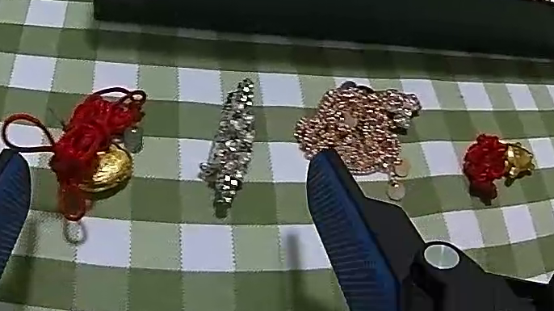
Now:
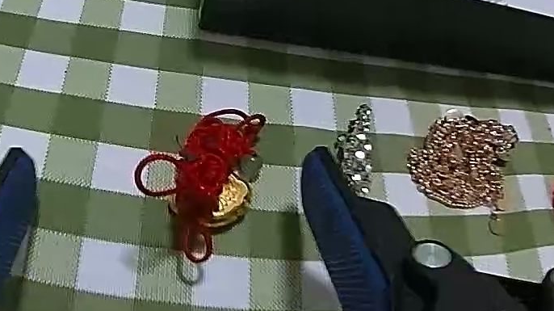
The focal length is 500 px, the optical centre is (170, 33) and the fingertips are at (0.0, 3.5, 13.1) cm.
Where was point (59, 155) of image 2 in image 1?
out of view
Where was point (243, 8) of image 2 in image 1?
out of view
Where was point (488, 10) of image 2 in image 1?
out of view
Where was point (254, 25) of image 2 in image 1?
[148, 13]
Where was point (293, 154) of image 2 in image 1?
[177, 127]
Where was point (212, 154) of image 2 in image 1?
[88, 125]
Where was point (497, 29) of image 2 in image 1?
[404, 3]
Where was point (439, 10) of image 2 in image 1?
out of view
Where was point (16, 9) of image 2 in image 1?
out of view
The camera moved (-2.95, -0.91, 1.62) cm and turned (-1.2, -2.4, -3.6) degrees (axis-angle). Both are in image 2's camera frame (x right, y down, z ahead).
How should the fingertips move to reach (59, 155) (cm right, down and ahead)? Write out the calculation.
Same point in image 1: out of view, so can't triangulate
Estimated depth ≈ 13.6 cm
Right of the camera ≈ -3.1 cm
Down from the camera ≈ 3.5 cm
Offset = (right, down, depth) - fingertips = (-3.1, 3.5, 13.6) - (0.0, 3.5, 13.1) = (-3.1, 0.0, 0.5) cm
Would the fingertips close on that exact spot? maybe
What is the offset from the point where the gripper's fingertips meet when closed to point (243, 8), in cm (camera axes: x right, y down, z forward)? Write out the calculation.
Same point in image 1: out of view, so can't triangulate
Estimated depth ≈ 16.1 cm
Right of the camera = (x - centre x) · depth / focal length = (243 - 170) · 16.1 / 500 = 2.4 cm
Down from the camera = (y - centre y) · depth / focal length = (8 - 33) · 16.1 / 500 = -0.8 cm
Offset = (right, down, depth) - fingertips = (2.4, -0.8, 16.1) - (0.0, 3.5, 13.1) = (2.4, -4.3, 3.0) cm
Would the fingertips close on that exact spot? no
